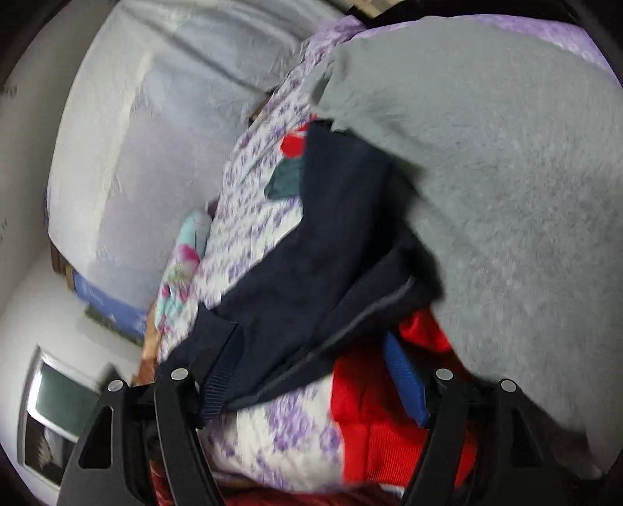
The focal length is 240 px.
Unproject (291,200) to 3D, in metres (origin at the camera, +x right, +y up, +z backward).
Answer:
(-0.032, 0.094, -0.344)

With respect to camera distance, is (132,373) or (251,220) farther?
(132,373)

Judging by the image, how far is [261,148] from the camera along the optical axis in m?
0.688

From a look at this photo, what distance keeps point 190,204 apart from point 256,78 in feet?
2.076

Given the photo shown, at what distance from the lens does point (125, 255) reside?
41.08 inches

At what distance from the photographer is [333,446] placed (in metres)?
0.131

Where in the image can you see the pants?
[311,264]

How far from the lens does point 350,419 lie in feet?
0.353

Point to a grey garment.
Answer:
(486,194)

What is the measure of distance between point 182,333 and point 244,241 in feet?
1.271

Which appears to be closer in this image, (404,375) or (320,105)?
(404,375)

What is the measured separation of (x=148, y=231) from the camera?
100.9 centimetres

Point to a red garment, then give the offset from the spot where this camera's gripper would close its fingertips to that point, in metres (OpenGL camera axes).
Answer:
(373, 408), offset (0.030, -0.037, 0.026)

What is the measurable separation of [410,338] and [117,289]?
1.682 metres

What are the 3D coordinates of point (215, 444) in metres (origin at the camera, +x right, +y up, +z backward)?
(-0.135, -0.248, -0.240)

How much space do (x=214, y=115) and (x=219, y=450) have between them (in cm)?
95.3

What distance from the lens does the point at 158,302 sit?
85.6 cm

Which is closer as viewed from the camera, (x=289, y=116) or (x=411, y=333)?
(x=411, y=333)

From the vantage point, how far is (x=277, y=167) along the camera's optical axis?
420mm

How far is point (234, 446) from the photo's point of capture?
20.9 cm
